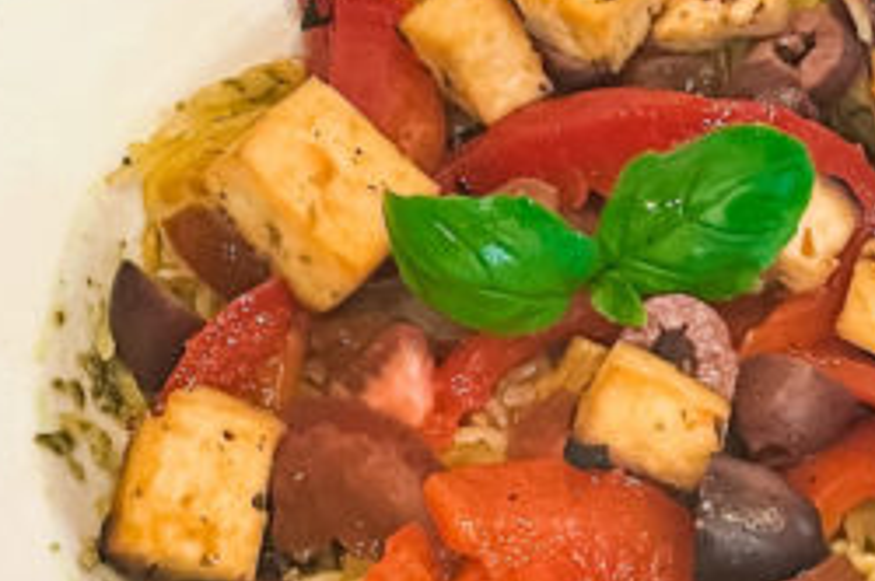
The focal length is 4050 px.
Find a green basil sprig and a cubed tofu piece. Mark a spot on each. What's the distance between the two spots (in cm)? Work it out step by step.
Green basil sprig: pixel (628, 250), depth ≈ 59.7 cm
Cubed tofu piece: pixel (316, 190), depth ≈ 61.9 cm
Difference in the image plane ≈ 4.6 cm
Depth difference = 61.9 - 59.7 = 2.2 cm
Straight-line distance = sqrt(difference in the image plane^2 + depth difference^2) = sqrt(4.6^2 + 2.2^2) = 5.1 cm
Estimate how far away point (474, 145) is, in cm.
65.1
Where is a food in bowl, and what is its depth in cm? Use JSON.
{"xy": [677, 418], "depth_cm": 58.8}
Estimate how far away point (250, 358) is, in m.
0.62
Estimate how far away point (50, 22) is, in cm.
65.7
